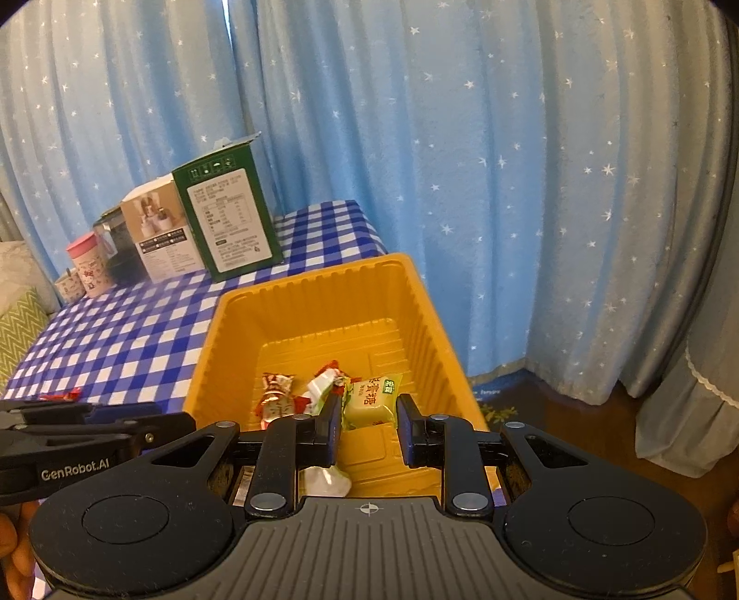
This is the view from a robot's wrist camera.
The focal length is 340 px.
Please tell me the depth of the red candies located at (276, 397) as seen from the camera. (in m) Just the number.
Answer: 0.275
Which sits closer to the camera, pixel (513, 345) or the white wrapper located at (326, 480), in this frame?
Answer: white wrapper located at (326, 480)
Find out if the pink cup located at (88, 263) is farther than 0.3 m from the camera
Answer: yes
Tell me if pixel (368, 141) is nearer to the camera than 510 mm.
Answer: no
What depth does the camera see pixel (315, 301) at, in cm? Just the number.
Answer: 37.2
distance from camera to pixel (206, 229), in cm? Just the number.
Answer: 47.7
